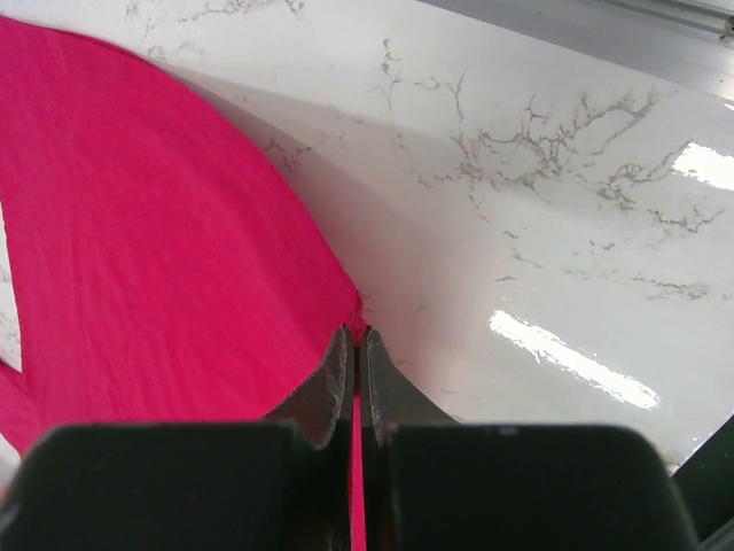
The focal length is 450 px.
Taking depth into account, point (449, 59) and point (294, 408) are 17 cm apart.
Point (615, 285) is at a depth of 19 cm.
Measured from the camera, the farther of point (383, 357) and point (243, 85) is point (243, 85).
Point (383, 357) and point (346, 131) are 15 cm apart.
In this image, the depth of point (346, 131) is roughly 23 cm.
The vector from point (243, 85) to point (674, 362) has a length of 25 cm.
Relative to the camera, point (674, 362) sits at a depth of 18 cm.
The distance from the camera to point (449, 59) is 19 cm.
